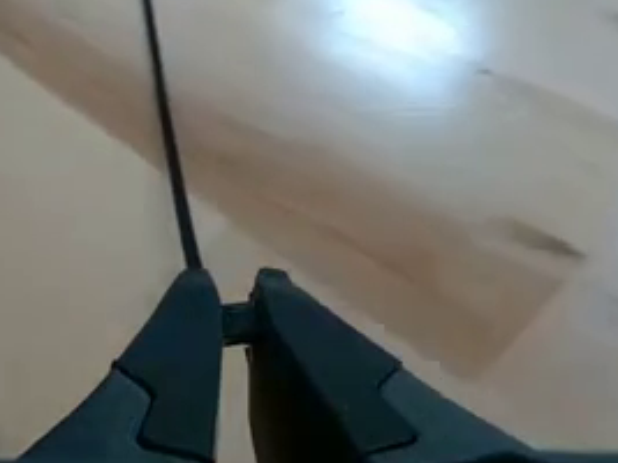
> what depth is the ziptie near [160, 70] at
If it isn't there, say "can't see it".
23.9 centimeters
